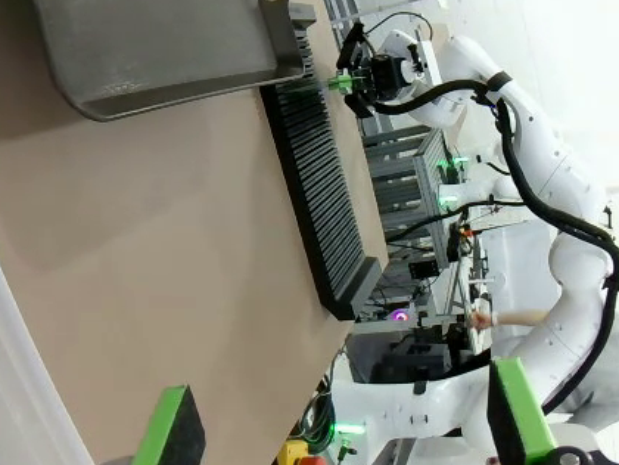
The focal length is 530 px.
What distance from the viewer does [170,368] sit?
476 millimetres

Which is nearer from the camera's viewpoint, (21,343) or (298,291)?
(21,343)

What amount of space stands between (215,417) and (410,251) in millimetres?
2368

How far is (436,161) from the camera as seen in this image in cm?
287.8

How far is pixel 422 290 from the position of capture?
3.062m

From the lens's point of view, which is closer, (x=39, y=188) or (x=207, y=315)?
(x=39, y=188)

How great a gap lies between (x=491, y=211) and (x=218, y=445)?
2665 mm

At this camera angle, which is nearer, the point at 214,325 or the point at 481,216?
the point at 214,325

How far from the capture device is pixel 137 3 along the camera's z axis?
40.0 cm

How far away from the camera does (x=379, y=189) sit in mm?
2916

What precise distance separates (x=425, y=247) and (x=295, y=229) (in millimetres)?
2085

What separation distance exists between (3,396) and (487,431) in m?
0.862

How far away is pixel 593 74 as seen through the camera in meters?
3.662

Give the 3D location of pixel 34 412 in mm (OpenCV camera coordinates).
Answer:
(-141, 93, 239)

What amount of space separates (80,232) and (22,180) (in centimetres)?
6.8

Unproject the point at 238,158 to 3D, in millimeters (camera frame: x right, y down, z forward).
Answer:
(-87, -90, 646)

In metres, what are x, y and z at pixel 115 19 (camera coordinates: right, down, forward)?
(-0.151, -0.167, 0.377)

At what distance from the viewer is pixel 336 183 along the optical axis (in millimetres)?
884

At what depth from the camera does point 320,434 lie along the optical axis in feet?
3.226

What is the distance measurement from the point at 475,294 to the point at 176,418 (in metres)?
2.809

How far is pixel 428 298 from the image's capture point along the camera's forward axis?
308.6cm

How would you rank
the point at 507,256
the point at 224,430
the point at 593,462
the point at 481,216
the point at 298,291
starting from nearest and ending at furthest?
the point at 593,462
the point at 224,430
the point at 298,291
the point at 507,256
the point at 481,216

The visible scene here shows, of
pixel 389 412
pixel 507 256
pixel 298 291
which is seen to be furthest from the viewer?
pixel 507 256
